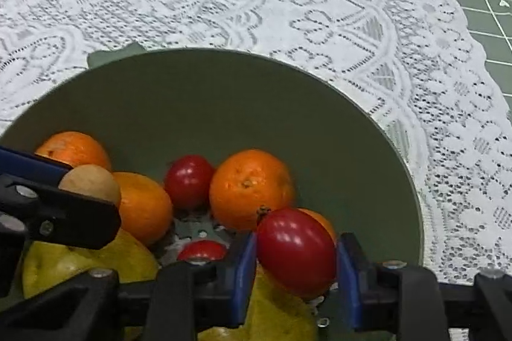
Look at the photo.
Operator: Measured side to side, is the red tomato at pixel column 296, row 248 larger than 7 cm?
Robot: Nope
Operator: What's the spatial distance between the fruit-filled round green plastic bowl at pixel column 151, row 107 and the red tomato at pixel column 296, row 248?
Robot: 14.1 cm
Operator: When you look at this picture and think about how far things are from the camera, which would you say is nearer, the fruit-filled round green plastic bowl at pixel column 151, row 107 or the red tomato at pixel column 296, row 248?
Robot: The red tomato
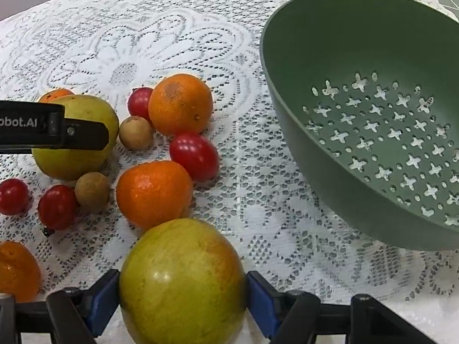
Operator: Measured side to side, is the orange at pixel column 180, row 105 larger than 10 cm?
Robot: Nope
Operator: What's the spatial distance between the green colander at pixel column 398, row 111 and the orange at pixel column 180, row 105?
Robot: 18.0 cm
